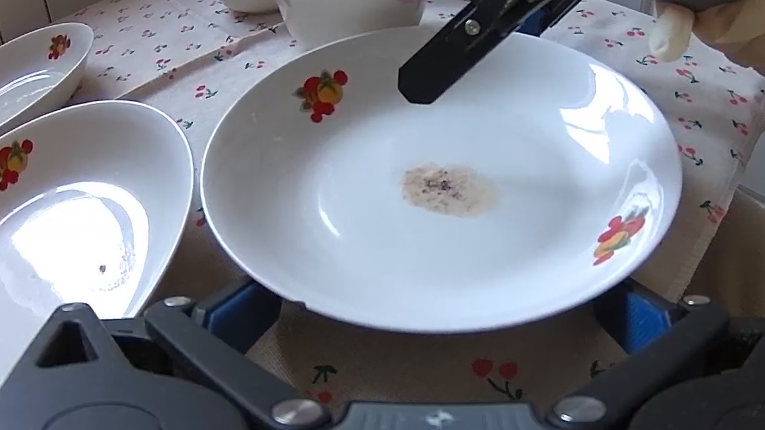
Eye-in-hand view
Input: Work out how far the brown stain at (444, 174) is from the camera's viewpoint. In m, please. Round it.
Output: 0.19
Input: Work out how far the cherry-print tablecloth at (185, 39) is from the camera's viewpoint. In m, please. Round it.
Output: 0.33
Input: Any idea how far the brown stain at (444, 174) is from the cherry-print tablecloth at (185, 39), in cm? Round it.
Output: 27
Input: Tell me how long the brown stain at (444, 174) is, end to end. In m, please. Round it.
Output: 0.04
